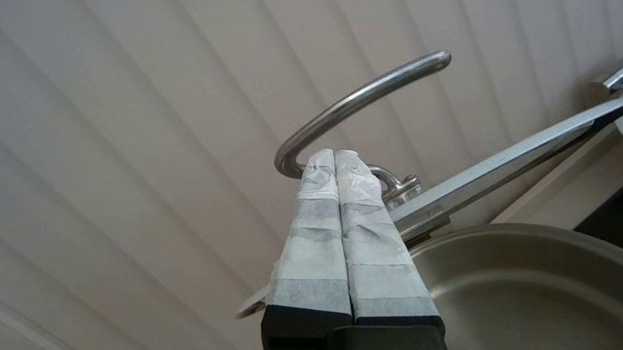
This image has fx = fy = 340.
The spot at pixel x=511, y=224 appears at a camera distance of 39.8cm.
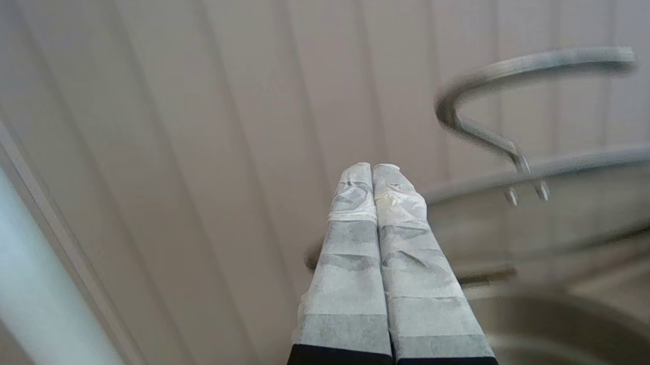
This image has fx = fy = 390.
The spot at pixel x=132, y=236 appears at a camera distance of 44.4cm.
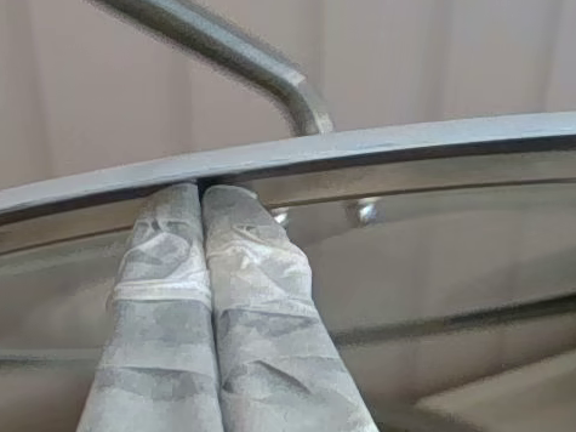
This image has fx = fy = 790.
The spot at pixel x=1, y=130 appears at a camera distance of 37.0cm.
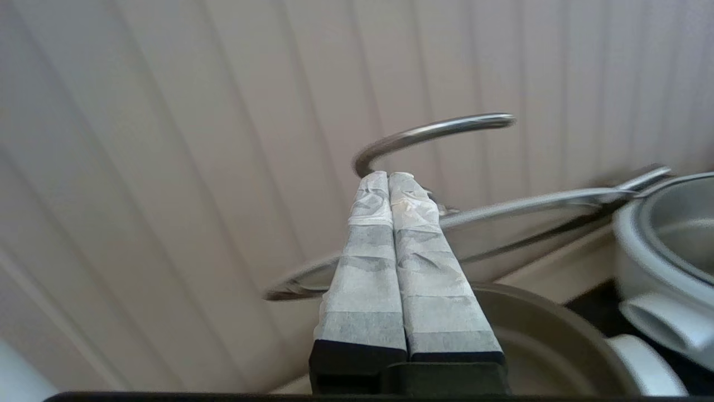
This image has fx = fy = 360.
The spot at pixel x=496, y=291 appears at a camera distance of 47.6cm.
